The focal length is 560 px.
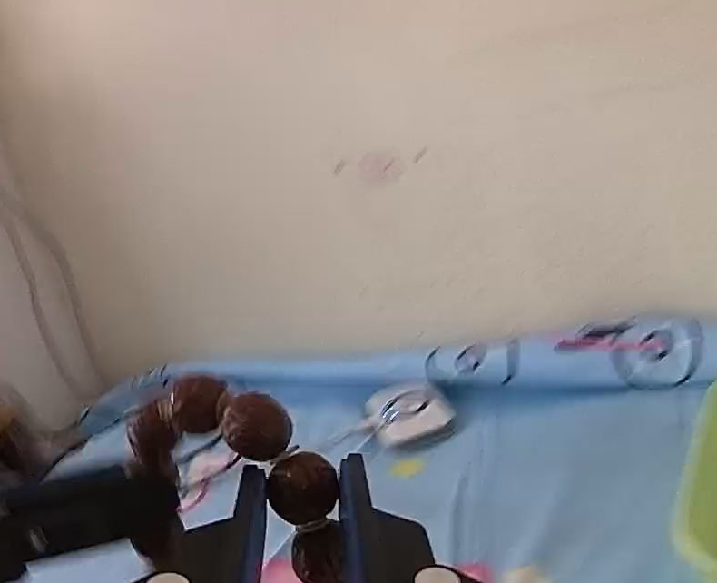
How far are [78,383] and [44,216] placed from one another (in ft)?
0.837

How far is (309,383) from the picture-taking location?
0.542 metres

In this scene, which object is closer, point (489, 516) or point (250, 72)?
point (489, 516)

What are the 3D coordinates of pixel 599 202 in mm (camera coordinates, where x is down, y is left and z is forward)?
(-68, -180, 387)

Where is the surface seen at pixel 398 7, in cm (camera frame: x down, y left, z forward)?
(-22.0, -3.5, 39.3)

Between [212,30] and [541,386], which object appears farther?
[212,30]

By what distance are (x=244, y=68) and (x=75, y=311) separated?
476mm

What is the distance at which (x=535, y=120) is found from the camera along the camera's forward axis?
15.15 inches

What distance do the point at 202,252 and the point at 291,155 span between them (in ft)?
0.539

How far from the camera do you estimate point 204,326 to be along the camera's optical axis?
0.627m

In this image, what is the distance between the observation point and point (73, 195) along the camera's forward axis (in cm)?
64.3

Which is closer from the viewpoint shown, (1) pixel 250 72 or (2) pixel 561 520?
(2) pixel 561 520

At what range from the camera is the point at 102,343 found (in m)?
0.743

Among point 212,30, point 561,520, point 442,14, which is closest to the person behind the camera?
point 561,520

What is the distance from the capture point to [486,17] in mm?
368

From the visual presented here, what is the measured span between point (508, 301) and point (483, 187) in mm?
96

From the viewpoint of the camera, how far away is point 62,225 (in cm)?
67.9

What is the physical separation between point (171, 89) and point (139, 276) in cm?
24.4

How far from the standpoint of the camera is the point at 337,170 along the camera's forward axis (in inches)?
18.67

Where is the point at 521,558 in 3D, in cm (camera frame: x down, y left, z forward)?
(14.4, -9.3, 27.3)

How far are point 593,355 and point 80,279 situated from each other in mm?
646

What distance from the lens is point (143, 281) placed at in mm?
646

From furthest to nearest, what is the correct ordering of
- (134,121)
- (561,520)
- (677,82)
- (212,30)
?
1. (134,121)
2. (212,30)
3. (677,82)
4. (561,520)
